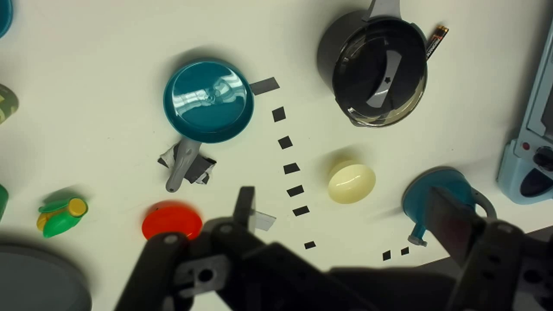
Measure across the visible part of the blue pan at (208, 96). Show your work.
True size ≈ 9.4 cm
Edge pixels: (165, 89), (214, 142)
Size in pixels = √((214 − 165)² + (142 − 89)²) = 72 px
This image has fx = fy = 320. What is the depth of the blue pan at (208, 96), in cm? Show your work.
Distance = focal length × true size / size in pixels = 320 × 9.4 / 72 = 41.8 cm
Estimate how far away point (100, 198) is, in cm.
48.4
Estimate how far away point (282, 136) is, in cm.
48.0
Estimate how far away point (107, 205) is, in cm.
49.3
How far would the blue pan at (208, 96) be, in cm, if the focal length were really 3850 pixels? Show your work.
Distance = focal length × true size / size in pixels = 3850 × 9.4 / 72 = 502.6 cm
